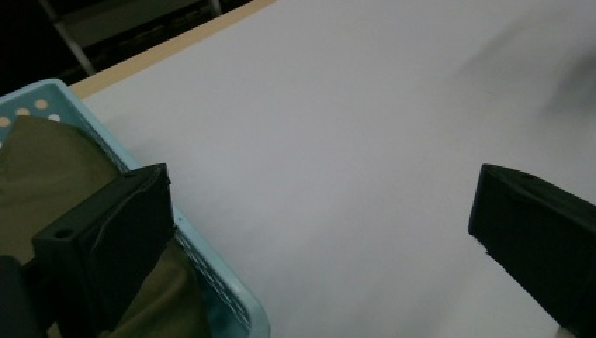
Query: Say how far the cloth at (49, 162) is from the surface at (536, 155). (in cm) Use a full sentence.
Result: In the real scene, the cloth at (49, 162) and the surface at (536, 155) are separated by 36.5 centimetres, point to point.
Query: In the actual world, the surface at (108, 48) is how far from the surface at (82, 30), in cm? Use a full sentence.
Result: The segment joining the surface at (108, 48) and the surface at (82, 30) has a length of 42.9 centimetres.
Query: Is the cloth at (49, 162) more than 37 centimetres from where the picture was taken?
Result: No.
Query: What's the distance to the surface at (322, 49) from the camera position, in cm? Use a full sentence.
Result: In this image, the depth of the surface at (322, 49) is roughly 39.8 centimetres.
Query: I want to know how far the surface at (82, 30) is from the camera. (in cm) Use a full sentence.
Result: Relative to the camera, the surface at (82, 30) sits at a depth of 135.8 centimetres.
